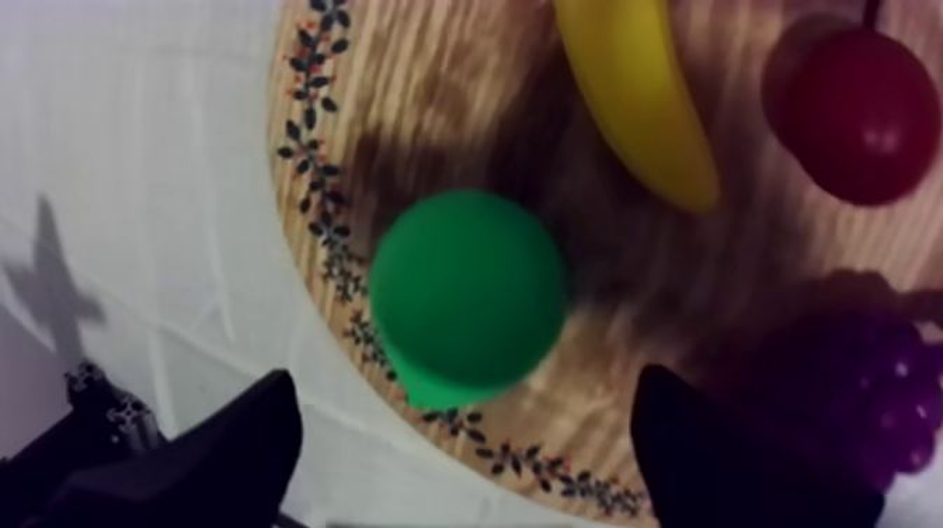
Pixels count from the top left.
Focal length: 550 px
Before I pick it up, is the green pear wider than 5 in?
nope
